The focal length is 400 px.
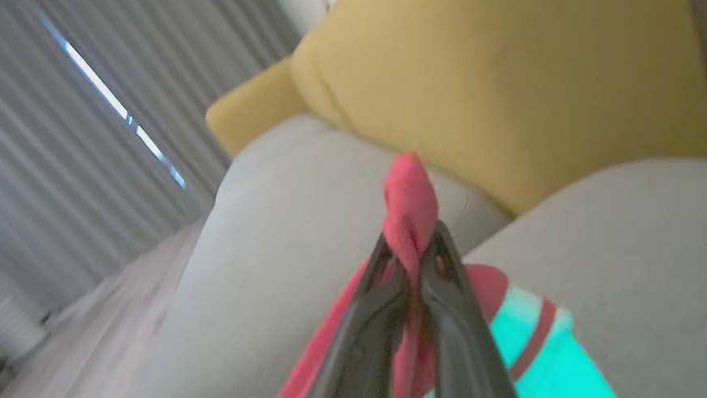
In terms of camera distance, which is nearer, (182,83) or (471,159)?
(471,159)

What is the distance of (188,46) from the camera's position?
126.80 inches

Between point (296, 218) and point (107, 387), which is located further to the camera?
point (107, 387)

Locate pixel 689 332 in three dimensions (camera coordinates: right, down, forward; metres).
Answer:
(0.166, 0.067, 0.176)

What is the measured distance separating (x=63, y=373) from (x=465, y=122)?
7.646 feet

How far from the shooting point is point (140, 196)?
11.206 feet

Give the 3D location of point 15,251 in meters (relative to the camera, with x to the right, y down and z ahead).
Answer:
(-2.541, 0.399, 3.322)

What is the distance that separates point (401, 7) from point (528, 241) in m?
0.342

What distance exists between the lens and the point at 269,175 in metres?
1.242

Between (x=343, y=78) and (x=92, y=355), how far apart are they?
6.000 ft

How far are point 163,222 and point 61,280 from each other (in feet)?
2.883

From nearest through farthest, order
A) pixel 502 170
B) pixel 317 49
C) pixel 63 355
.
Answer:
pixel 502 170 < pixel 317 49 < pixel 63 355

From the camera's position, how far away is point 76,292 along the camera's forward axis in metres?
3.468

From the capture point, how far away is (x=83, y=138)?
3.250 meters

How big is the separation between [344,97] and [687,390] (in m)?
1.234

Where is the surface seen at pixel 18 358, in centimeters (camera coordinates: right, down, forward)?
(-208.2, 99.5, 271.3)

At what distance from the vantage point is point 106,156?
3.305m

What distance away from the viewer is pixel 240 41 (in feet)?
10.737

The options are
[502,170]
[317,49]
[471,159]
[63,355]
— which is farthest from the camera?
[63,355]

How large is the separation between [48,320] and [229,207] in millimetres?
3131

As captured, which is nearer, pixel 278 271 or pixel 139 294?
pixel 278 271

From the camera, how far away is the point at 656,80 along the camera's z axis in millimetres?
437

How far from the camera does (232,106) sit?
258.1cm
